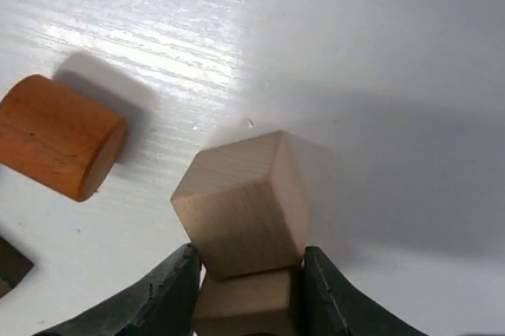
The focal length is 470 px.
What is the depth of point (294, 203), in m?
0.136
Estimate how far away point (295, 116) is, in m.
0.140
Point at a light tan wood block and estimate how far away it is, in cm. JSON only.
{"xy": [241, 204], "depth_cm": 12.4}
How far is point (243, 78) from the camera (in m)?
0.136
